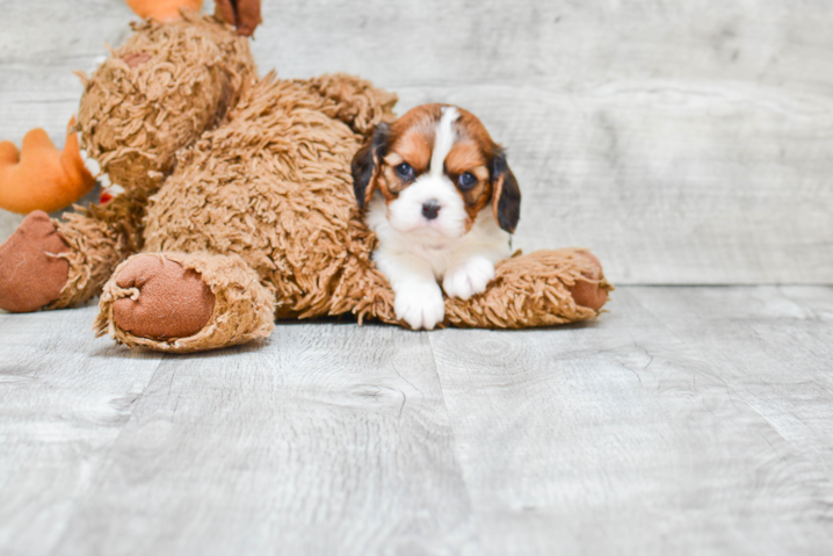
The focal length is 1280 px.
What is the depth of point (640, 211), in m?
1.084
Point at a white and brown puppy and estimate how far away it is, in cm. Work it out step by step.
Pixel: (435, 208)
Edges: (431, 103), (440, 319)
Apparent size = √((440 − 431)² + (319 − 103)²) = 216 px
True size ≈ 14.7 cm
Distance = focal length × true size / apparent size = 1280 × 14.7 / 216 = 87.1 cm
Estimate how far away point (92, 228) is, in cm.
94.2
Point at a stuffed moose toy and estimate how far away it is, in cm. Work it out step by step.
Pixel: (217, 182)
Edges: (31, 131), (593, 317)
Apparent size = √((593 − 31)² + (317 − 131)²) = 592 px
True size ≈ 41.6 cm
Distance = focal length × true size / apparent size = 1280 × 41.6 / 592 = 89.9 cm
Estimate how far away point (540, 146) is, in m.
1.073
